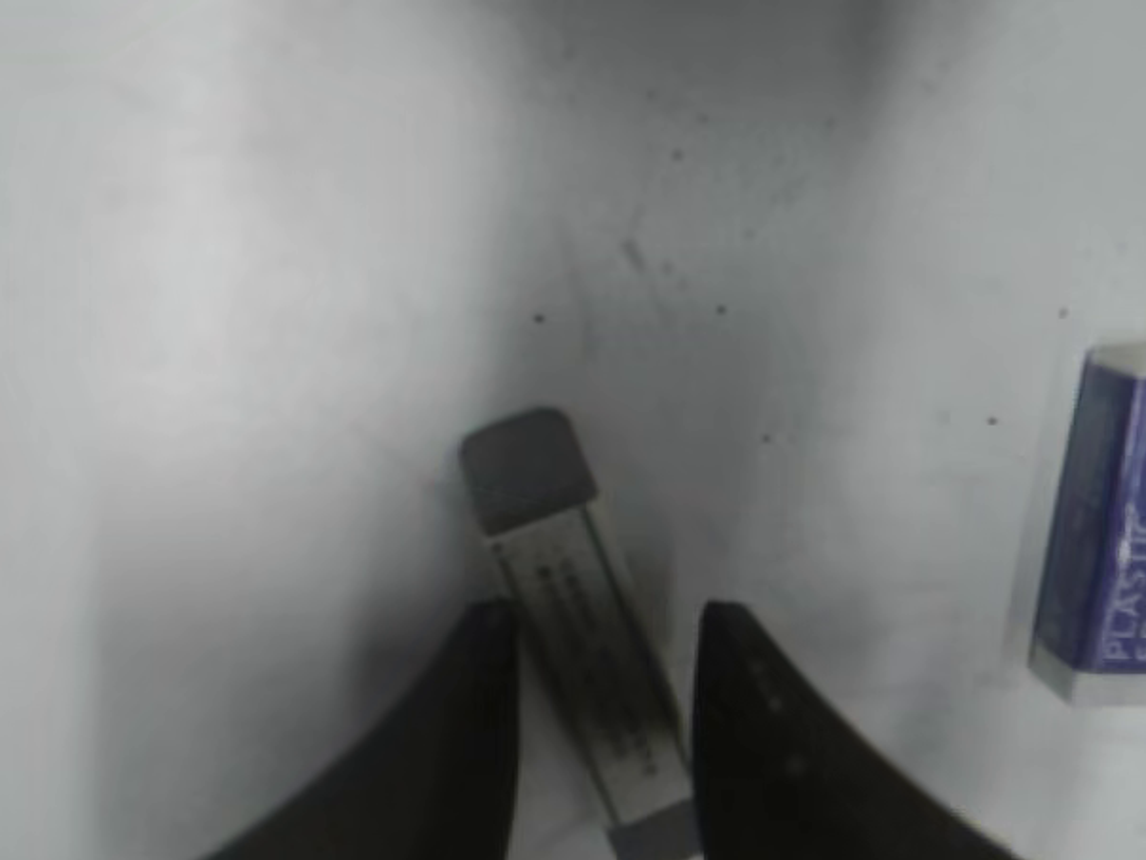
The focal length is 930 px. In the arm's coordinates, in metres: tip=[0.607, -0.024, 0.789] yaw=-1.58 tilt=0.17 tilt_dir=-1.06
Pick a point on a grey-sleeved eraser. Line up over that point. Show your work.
Grey-sleeved eraser: at (577, 636)
Spot straight below the gripper: (598, 663)
Offset right in the image: about -0.003 m
Offset up in the image: about 0.004 m
Image right, in the arm's axes = (cos(yaw), sin(yaw)) = (cos(-1.58), sin(-1.58)) = (-0.009, -1.000)
Image up, in the arm's axes = (-sin(yaw), cos(yaw)) = (1.000, -0.009)
Move = offset right * image right + offset up * image up = -0.003 * (-0.009, -1.000) + 0.004 * (1.000, -0.009) = (0.004, 0.003) m
Target = tip + move = (0.607, -0.024) + (0.004, 0.003) = (0.611, -0.021) m
Length of the move = sqrt(0.004^2 + 0.003^2) = 0.005 m
Lined up before moving (within 0.02 m)? 0.005 < 0.02, so yes
